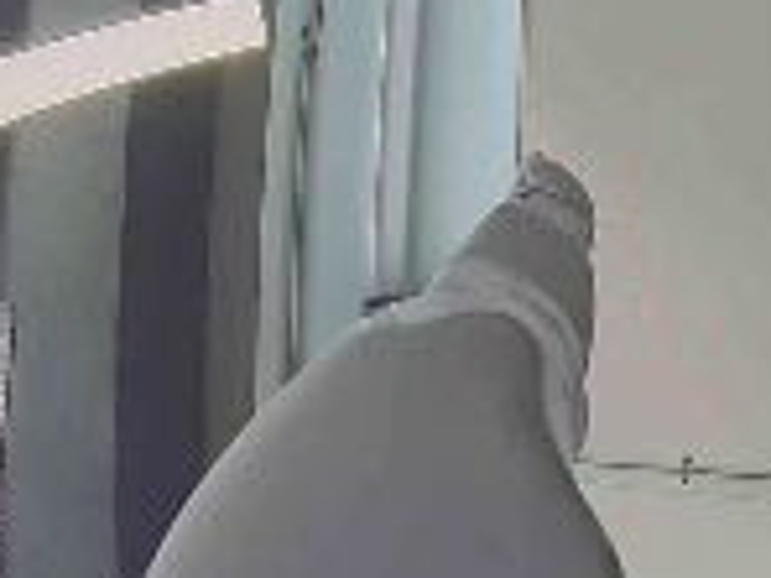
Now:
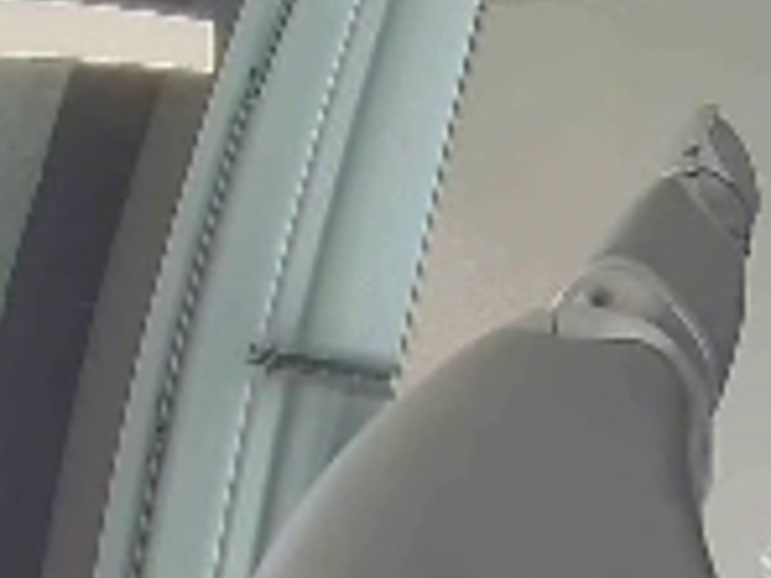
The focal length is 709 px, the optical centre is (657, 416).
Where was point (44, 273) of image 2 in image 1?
[145, 296]
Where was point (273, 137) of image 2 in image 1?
[342, 85]
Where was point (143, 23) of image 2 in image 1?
[190, 19]
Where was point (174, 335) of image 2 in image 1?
[285, 311]
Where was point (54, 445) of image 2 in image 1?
[191, 454]
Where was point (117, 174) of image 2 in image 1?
[195, 175]
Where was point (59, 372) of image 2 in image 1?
[181, 383]
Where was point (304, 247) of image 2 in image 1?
[396, 181]
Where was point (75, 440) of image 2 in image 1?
[210, 442]
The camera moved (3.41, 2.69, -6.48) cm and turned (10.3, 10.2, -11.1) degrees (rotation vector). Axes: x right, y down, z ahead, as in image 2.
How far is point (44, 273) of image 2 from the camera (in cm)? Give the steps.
In image 1: (145, 296)
Lens distortion: too large to triangulate
Estimated depth: about 143.8 cm
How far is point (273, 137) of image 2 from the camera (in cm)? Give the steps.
In image 1: (342, 85)
Lens distortion: too large to triangulate
Estimated depth: about 176.0 cm
